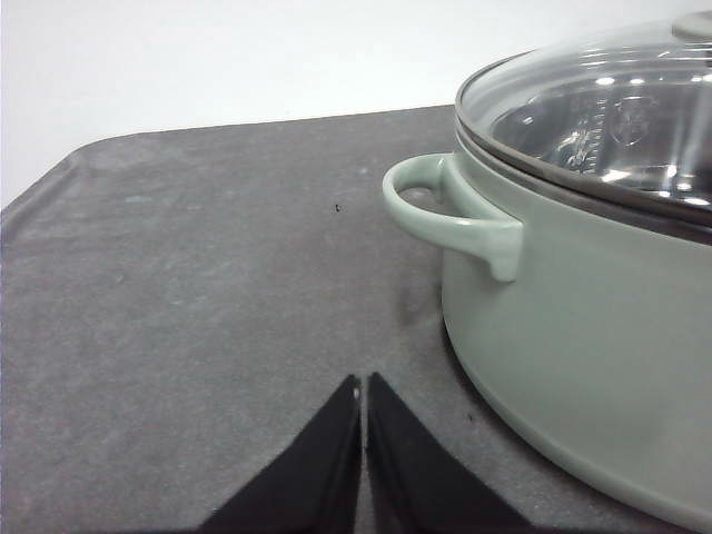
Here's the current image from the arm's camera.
Measured from the camera, the desk located at (x=200, y=289) is 38.2 cm away.
The point at (x=583, y=491) is at a depth of 22.4 cm.
The point at (x=693, y=427) sits 15.5 cm from the camera.
The photo places the point at (x=80, y=357) at a depth of 32.7 cm.
In the depth comparison of the point at (x=60, y=324) and the point at (x=612, y=444), the closer one is the point at (x=612, y=444).
